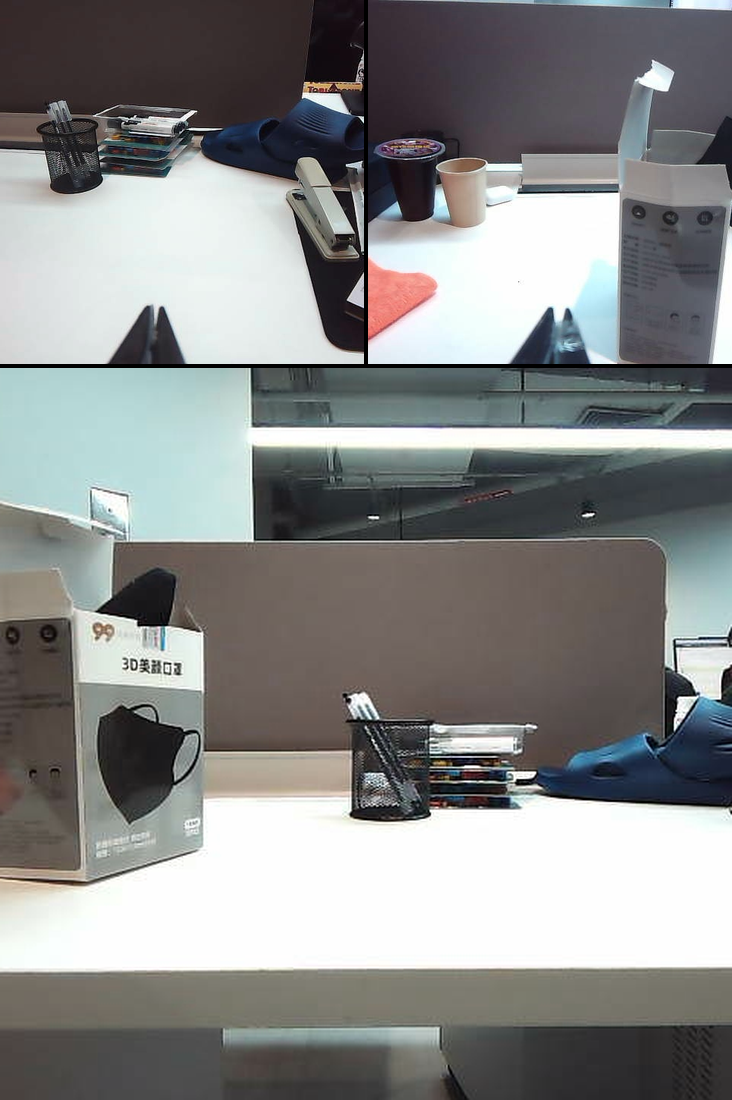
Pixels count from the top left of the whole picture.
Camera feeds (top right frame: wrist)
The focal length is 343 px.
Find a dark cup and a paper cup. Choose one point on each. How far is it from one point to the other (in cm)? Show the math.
Dark cup: at (411, 178), depth ≈ 51.7 cm
Paper cup: at (462, 192), depth ≈ 51.4 cm
Offset across the image ≈ 7.9 cm
Depth offset = 51.7 - 51.4 = 0.3 cm
Total distance = √(offset across the image² + depth offset²) = √(7.9² + 0.3²) = 7.9 cm
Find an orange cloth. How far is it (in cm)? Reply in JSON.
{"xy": [376, 299], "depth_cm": 36.0}
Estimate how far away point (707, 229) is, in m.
0.246
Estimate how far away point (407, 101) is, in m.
0.713
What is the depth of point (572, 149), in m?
0.776
